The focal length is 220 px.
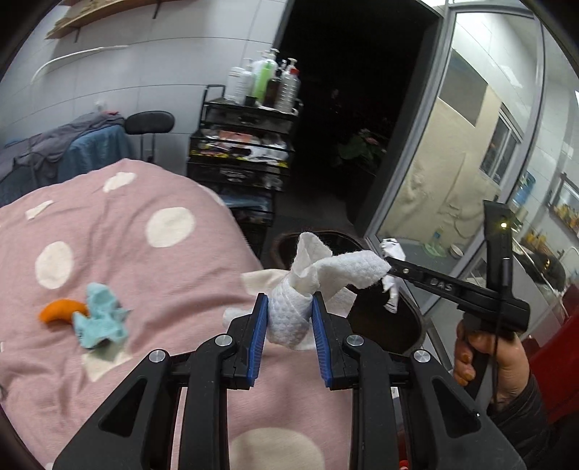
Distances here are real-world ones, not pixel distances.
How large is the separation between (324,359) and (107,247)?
29.7 cm

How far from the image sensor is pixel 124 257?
0.739ft

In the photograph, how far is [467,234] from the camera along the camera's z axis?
196.2 centimetres

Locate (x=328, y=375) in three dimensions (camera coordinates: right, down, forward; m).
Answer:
(0.013, 0.045, 0.065)

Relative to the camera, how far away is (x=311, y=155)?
3108mm

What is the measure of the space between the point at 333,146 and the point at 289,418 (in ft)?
7.37

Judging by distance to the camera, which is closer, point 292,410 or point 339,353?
point 339,353

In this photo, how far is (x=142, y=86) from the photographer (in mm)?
818

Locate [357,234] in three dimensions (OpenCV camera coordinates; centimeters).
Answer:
(56.6, -7.0, 182.8)

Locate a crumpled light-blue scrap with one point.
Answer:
(101,317)

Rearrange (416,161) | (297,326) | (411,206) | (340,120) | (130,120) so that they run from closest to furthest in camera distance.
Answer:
(297,326) → (130,120) → (416,161) → (411,206) → (340,120)

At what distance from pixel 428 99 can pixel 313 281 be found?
5.342ft

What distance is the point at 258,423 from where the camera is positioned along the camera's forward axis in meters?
0.11

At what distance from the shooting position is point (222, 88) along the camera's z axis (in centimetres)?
96.0

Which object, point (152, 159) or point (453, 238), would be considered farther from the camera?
point (453, 238)

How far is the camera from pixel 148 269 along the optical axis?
8.61 inches

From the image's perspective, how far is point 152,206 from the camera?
0.885 ft

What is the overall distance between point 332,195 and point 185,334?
241.5 cm
